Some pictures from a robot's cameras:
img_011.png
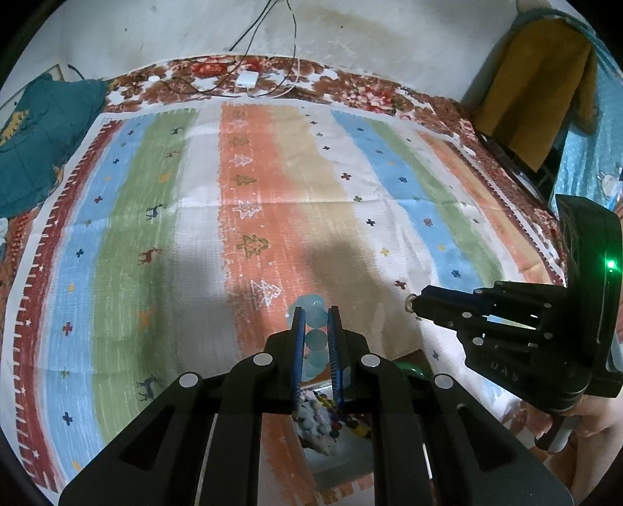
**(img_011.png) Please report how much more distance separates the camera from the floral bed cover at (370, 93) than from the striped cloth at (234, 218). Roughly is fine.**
45 centimetres

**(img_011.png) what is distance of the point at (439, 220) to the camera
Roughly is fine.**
45 centimetres

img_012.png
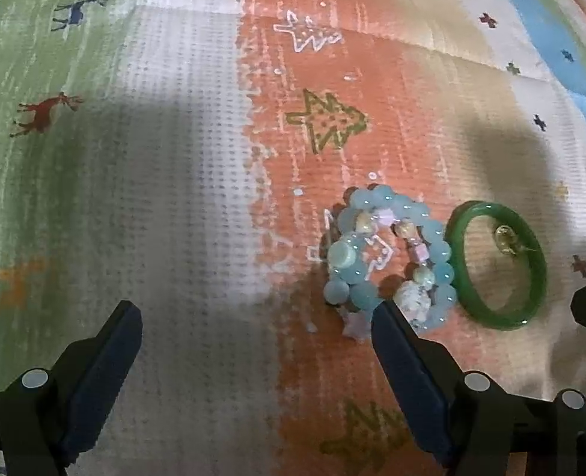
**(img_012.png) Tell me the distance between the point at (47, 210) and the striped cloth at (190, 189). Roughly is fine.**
6 centimetres

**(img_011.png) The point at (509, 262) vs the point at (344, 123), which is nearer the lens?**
The point at (509, 262)

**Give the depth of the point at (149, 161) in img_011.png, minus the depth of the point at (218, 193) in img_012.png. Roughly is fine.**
20 centimetres

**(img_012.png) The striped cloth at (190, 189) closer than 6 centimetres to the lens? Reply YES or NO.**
NO

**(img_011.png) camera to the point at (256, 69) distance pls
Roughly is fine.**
68 centimetres

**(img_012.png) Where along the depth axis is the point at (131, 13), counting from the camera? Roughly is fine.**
17 centimetres

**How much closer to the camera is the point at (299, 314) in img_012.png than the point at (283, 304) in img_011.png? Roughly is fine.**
13 centimetres

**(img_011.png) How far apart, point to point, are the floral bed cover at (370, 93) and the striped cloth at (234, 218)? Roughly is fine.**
82 centimetres

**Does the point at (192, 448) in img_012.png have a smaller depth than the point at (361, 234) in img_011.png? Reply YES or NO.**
YES

